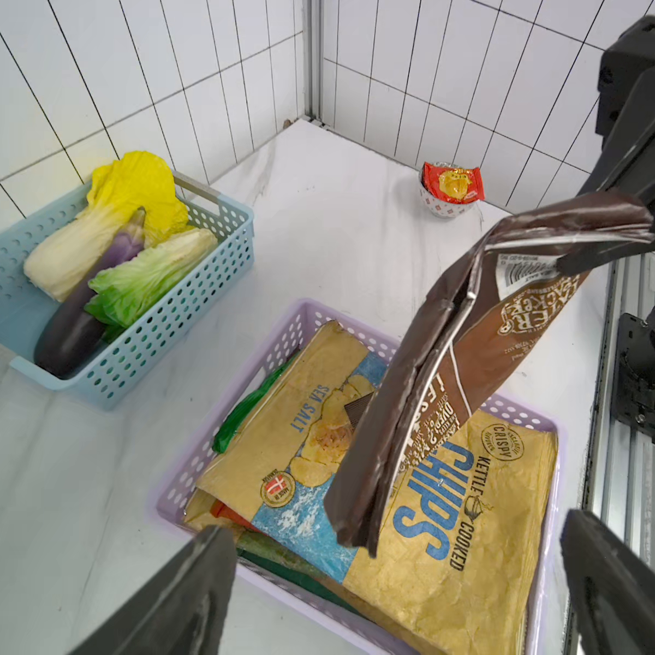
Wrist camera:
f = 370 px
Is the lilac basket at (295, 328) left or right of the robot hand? Left!
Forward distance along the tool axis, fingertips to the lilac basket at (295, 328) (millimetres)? Roughly 334 mm ahead of the tips.
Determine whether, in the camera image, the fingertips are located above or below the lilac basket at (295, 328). In the camera image, the fingertips are below the lilac basket at (295, 328).
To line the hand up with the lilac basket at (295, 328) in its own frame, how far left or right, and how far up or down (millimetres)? You'd move 98 mm left and 112 mm down.
